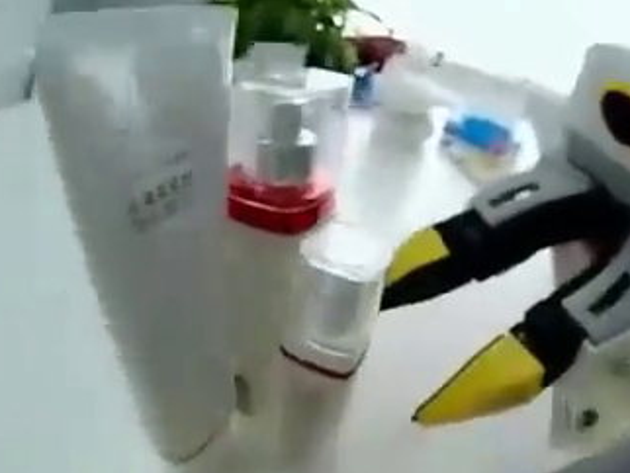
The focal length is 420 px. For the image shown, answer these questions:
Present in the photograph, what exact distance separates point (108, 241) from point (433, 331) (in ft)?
0.805

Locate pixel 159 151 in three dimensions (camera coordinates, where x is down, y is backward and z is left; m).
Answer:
(-0.021, -0.090, 0.035)

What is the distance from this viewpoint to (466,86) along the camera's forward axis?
199.3 cm

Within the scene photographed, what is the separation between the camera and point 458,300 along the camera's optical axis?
0.321 meters

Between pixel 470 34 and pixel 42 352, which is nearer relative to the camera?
pixel 42 352

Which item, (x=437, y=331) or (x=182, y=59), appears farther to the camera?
(x=437, y=331)

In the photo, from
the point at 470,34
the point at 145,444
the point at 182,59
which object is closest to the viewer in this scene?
the point at 182,59

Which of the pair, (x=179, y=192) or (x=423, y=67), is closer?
(x=179, y=192)

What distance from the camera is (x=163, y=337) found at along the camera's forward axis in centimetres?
10.9

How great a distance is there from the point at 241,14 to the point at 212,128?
2.613 ft

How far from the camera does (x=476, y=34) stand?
188.8cm

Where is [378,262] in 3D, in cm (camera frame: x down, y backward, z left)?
(0.8, -12.5, -1.9)

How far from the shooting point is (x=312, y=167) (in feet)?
0.458

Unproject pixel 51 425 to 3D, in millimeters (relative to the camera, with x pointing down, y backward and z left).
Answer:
(93, -172, 142)

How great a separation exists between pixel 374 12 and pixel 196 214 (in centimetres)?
231.5

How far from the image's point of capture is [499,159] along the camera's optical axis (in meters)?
0.693

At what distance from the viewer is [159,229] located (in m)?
0.096

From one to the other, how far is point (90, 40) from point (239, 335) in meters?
0.117

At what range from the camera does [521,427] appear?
8.55 inches

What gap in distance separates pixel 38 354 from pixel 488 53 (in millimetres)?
2272

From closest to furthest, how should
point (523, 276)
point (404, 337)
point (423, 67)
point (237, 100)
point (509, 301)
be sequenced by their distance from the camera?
1. point (237, 100)
2. point (404, 337)
3. point (509, 301)
4. point (523, 276)
5. point (423, 67)

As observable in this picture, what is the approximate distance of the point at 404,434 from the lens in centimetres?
20.4

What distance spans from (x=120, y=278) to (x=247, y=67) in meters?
0.789
